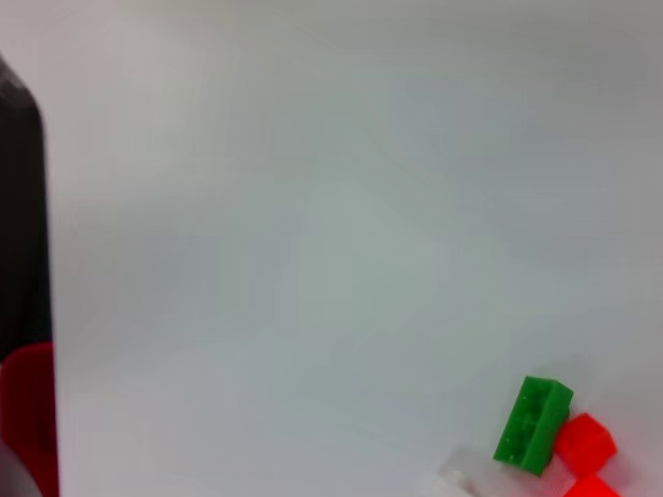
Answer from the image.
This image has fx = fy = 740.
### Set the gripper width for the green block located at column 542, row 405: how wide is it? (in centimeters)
roughly 1.6 cm

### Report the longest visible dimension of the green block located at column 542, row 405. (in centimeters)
roughly 3.1 cm

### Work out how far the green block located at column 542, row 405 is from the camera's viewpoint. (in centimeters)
roughly 25.4 cm

